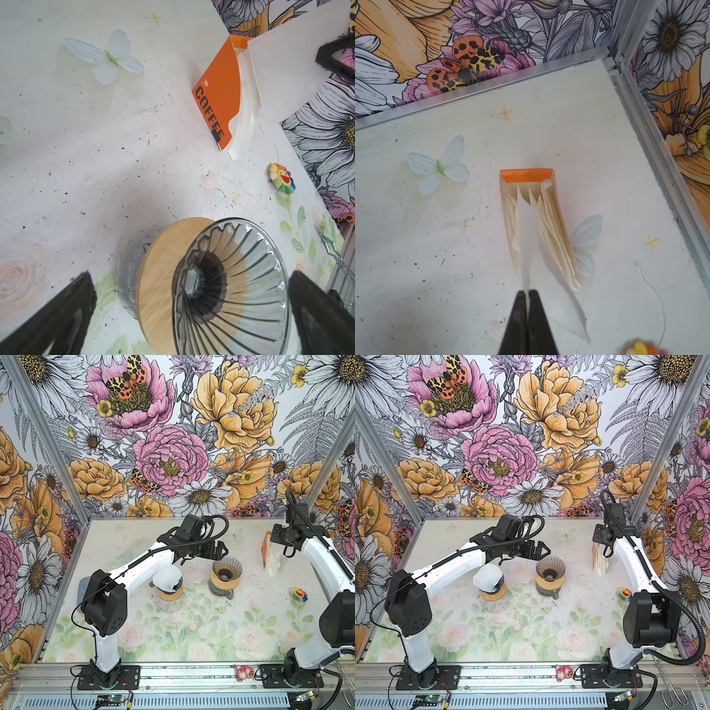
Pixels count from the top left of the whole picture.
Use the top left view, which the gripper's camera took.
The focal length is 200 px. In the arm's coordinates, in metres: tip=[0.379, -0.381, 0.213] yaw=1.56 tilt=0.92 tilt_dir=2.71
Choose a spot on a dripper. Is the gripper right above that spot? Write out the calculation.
Dripper: at (225, 285)
Going straight down, the gripper lands at: (139, 270)
Gap right in the image ~ 0.087 m
Gap up in the image ~ -0.017 m
Image right, in the arm's axes = (cos(yaw), sin(yaw)) = (cos(1.56), sin(1.56)) = (0.011, 1.000)
Image up, in the arm's axes = (-sin(yaw), cos(yaw)) = (-1.000, 0.011)
Move = gap right * image right + gap up * image up = 0.087 * (0.011, 1.000) + (-0.017) * (-1.000, 0.011) = (0.018, 0.087) m
New position = tip + move = (0.379, -0.381) + (0.018, 0.087) = (0.397, -0.294) m
Distance to move = sqrt(0.018**2 + 0.087**2) = 0.089 m
Lined up (within 0.02 m)? 0.089 >= 0.02, so no
